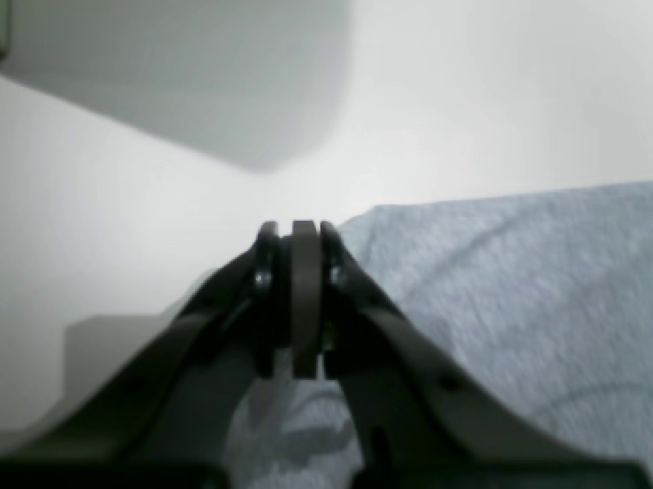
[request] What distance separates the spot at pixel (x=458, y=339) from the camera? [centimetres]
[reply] ~21.5 centimetres
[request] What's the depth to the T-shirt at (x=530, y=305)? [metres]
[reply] ~0.220 metres
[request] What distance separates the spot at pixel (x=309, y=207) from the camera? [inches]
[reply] ~8.2 inches
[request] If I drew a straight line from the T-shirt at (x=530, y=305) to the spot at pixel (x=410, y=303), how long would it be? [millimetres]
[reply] ~69 millimetres
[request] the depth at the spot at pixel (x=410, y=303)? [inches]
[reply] ~8.4 inches
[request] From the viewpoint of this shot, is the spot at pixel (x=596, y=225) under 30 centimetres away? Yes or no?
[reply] Yes
